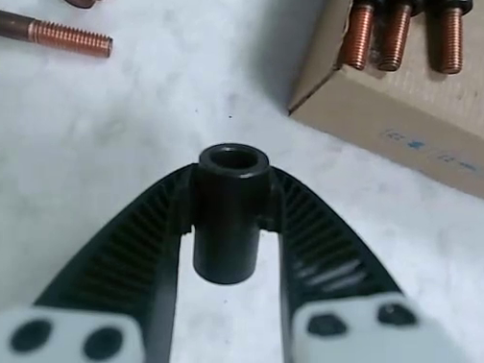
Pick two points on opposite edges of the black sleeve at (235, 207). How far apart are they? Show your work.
Real size ~ 4.2 cm
Endpoints: (235, 143), (235, 283)
Size in the image = 283 - 143 = 140 px
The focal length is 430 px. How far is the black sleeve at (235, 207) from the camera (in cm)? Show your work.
Distance from the camera = focal length * real size / size in the image = 430 * 4.2 / 140 = 12.9 cm
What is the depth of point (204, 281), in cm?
16.1
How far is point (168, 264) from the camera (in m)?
0.098
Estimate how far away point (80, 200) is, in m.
0.161
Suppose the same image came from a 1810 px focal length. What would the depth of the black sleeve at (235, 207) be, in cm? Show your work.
Distance from the camera = focal length * real size / size in the image = 1810 * 4.2 / 140 = 54.3 cm
